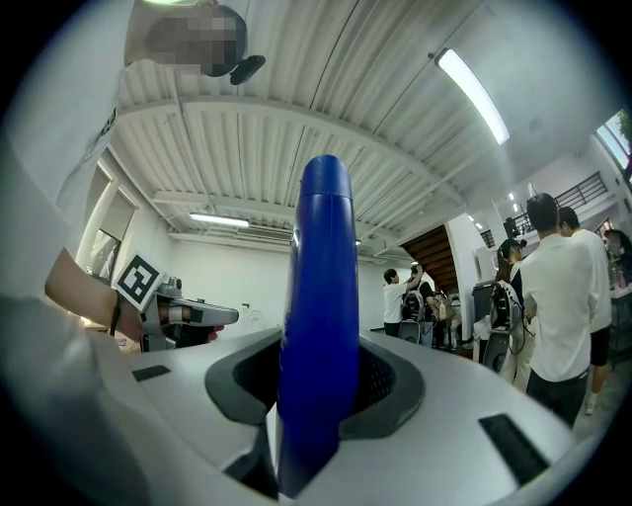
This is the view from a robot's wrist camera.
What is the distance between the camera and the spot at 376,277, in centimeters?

484.0 cm.

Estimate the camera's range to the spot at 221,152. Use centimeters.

152.8 cm.

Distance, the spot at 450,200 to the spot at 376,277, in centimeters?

328.7 cm.

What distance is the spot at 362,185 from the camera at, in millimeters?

2133 mm.

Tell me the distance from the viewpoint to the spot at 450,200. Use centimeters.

214.2 cm.

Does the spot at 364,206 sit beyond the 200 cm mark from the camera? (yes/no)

Yes.

